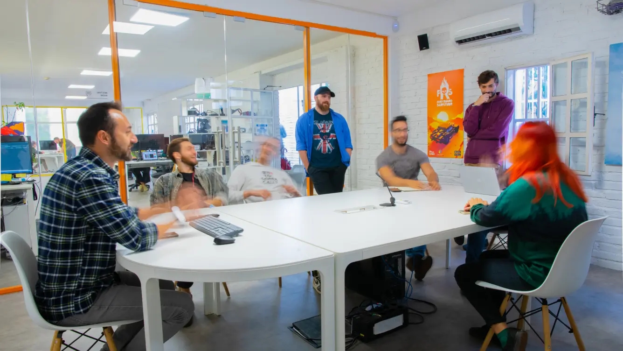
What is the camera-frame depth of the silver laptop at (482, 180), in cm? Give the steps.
Edge pixels: (460, 181), (498, 181)
Actual size across the view: about 27.6 cm
Size in the image = 498 - 460 = 38 px
Focal length: about 390 px
Distance from the camera = focal length * actual size / size in the image = 390 * 27.6 / 38 = 283.3 cm
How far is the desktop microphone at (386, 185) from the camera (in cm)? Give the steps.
Edge pixels: (378, 171), (382, 206)
Actual size across the view: about 22.5 cm
Size in the image = sqrt((382 - 378)^2 + (206 - 171)^2) = 35 px
Distance from the camera = focal length * actual size / size in the image = 390 * 22.5 / 35 = 250.7 cm
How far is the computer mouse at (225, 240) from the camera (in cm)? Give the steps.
Edge pixels: (213, 240), (235, 239)
Actual size across the view: about 9.0 cm
Size in the image = sqrt((235 - 213)^2 + (240 - 239)^2) = 22 px
Distance from the camera = focal length * actual size / size in the image = 390 * 9.0 / 22 = 159.5 cm
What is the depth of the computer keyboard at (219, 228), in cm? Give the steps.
Edge pixels: (189, 223), (243, 230)
Actual size across the view: about 25.8 cm
Size in the image = sqrt((243 - 189)^2 + (230 - 223)^2) = 54 px
Distance from the camera = focal length * actual size / size in the image = 390 * 25.8 / 54 = 186.3 cm
